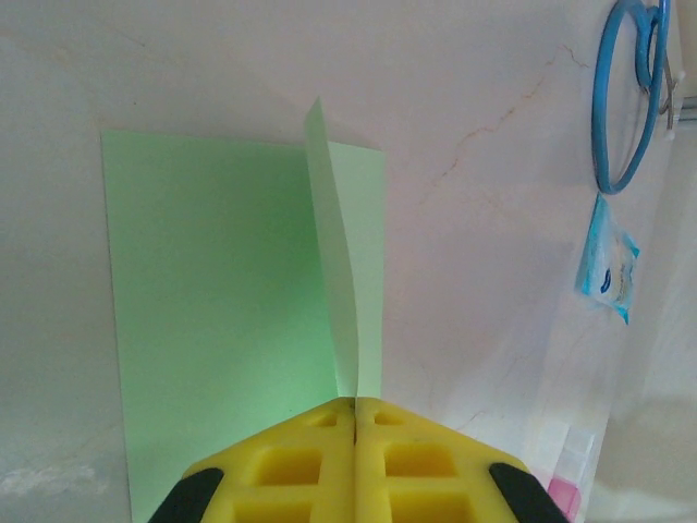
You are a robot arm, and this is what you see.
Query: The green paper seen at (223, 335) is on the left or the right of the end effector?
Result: Left.
